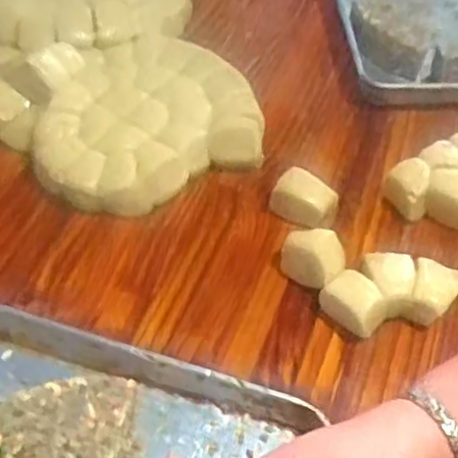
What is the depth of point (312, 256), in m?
0.684
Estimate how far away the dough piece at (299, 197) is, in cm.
76.6
